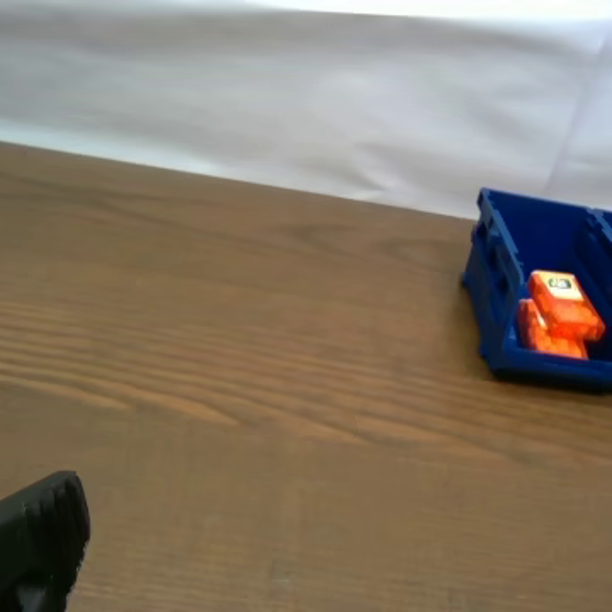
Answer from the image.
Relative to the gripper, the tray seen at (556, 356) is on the right.
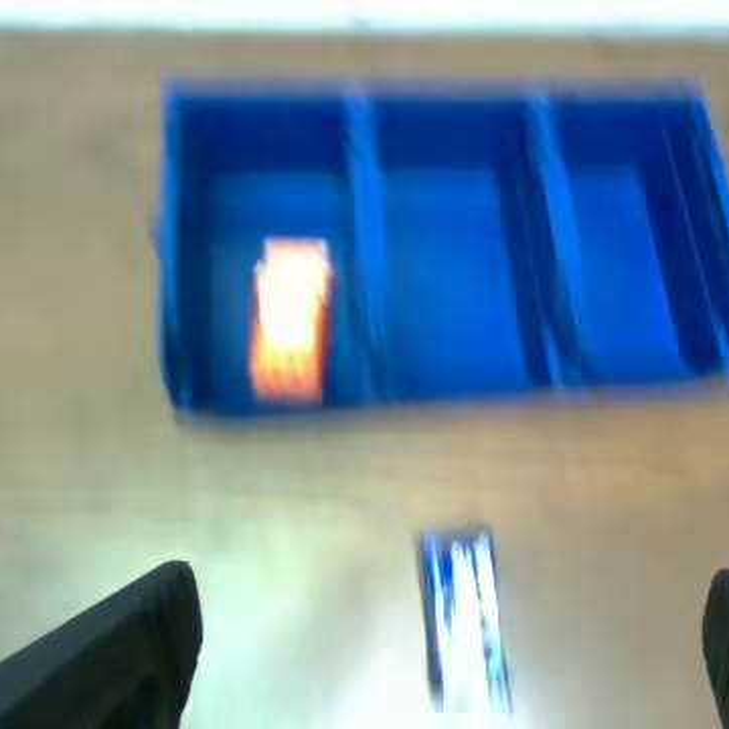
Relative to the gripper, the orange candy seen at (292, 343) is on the left.
